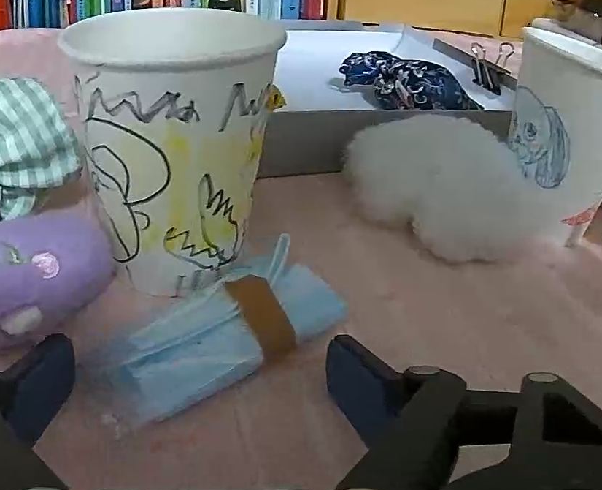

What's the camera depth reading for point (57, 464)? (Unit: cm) ~12.5cm
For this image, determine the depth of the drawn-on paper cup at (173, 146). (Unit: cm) ~15.1cm
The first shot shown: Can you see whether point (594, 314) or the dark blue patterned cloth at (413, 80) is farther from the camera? the dark blue patterned cloth at (413, 80)
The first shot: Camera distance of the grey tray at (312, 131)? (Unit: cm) ~25.7cm
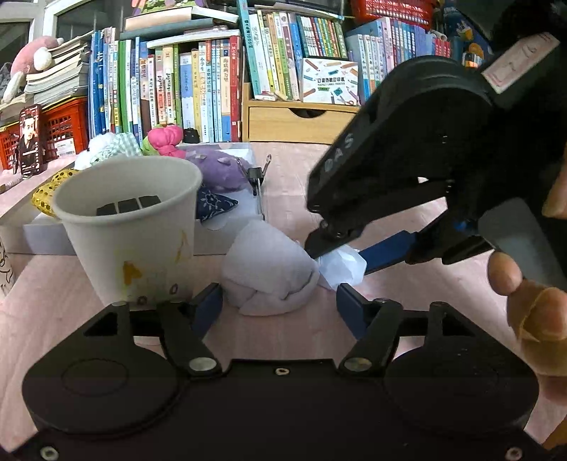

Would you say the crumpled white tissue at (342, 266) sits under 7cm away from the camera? no
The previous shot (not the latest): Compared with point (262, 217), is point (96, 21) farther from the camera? no
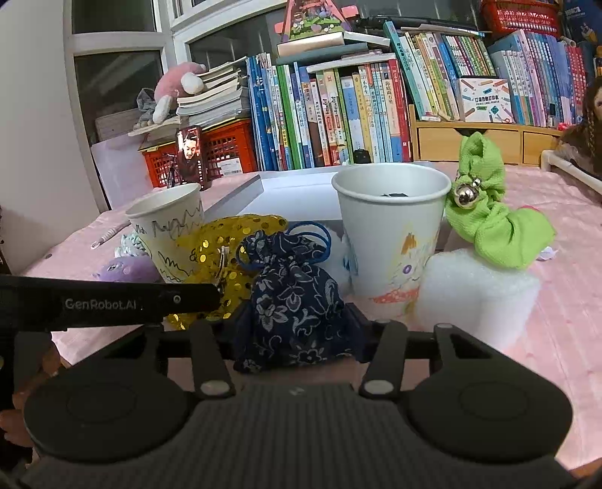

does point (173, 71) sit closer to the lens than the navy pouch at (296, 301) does no
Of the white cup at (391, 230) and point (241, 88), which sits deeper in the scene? point (241, 88)
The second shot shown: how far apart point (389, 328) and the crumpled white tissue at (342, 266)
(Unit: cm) ~8.8cm
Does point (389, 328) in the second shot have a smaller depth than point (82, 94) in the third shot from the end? yes
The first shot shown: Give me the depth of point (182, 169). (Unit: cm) ~15.7cm
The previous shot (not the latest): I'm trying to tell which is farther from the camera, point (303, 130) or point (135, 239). point (303, 130)
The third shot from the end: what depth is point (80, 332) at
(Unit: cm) ~16.7cm
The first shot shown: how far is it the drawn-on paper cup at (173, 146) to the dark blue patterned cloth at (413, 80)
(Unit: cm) ~22.4cm
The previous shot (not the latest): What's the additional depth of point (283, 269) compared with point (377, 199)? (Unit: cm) ~3.3cm
